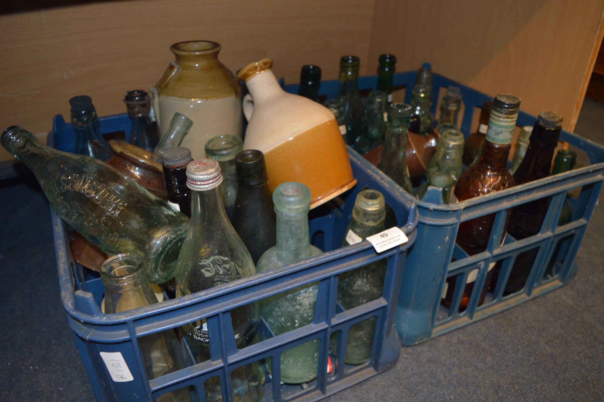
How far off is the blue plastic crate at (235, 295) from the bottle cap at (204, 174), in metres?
0.117 metres
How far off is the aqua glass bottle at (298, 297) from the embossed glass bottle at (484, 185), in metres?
0.281 metres
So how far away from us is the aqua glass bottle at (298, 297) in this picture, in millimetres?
659 millimetres
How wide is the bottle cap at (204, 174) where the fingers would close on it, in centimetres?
2.9 centimetres
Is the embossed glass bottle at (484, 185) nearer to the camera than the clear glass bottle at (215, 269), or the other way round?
the clear glass bottle
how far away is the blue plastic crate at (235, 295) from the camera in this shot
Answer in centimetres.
55.7 centimetres
